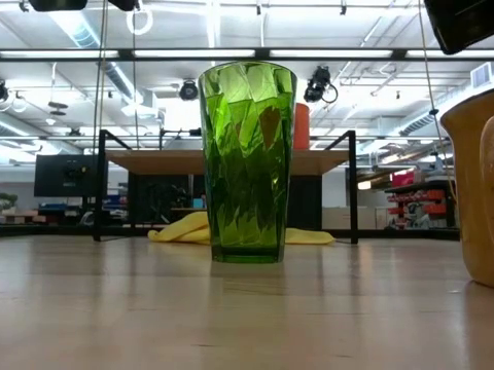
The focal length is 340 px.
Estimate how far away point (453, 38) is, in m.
0.280
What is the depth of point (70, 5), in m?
0.355
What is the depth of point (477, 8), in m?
0.252
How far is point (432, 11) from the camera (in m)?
0.270
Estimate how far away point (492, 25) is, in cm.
26.7
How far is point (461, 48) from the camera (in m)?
0.288
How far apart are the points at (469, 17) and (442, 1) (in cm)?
2.6
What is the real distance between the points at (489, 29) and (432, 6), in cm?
5.2
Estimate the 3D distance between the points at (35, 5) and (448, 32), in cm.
37.3
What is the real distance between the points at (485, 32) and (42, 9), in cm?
40.2
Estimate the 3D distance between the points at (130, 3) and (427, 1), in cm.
24.1
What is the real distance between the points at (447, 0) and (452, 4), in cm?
0.7
